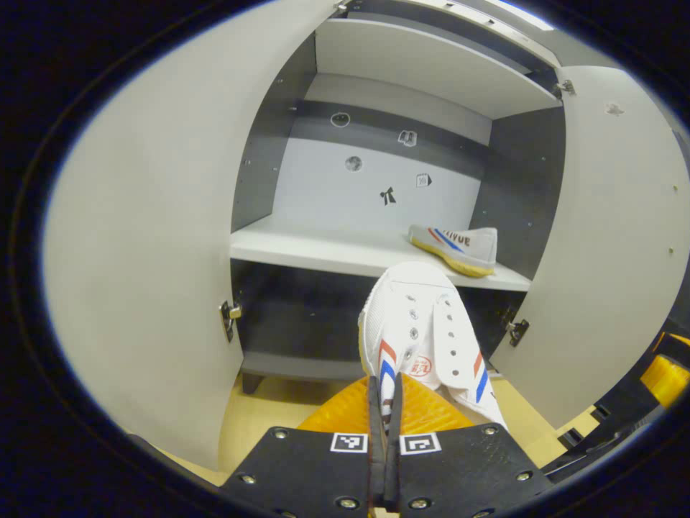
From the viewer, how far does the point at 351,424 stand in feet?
0.258

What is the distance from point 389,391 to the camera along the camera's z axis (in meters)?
0.104

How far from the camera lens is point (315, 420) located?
0.269ft

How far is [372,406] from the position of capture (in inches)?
3.60

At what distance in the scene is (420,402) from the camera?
9.0cm

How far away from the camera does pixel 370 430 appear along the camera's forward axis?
0.072 metres

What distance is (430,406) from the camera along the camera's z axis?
0.086 metres
